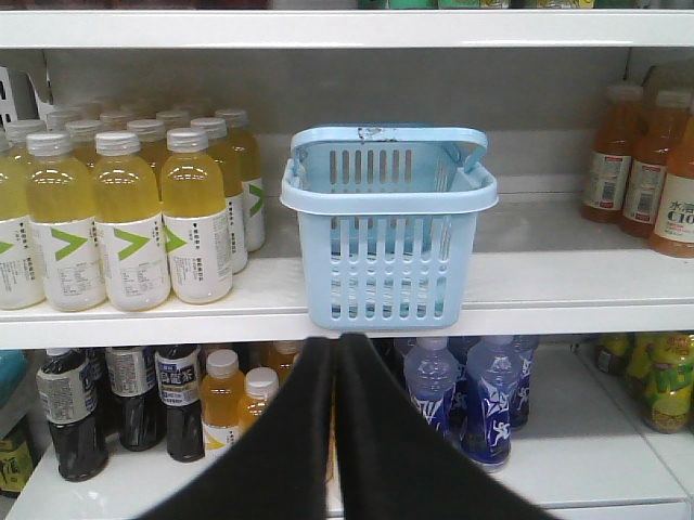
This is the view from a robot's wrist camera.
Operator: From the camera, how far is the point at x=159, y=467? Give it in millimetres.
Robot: About 757 mm.
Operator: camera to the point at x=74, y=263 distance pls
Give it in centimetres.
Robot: The point at x=74, y=263 sits about 54.6 cm away.
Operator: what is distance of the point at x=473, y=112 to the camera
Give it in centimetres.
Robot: Its depth is about 84.7 cm.
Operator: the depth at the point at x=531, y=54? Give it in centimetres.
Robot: The camera is 81.7 cm from the point at x=531, y=54.
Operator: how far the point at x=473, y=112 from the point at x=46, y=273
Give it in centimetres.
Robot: Looks like 63.9 cm.
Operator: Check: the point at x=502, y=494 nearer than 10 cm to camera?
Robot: yes
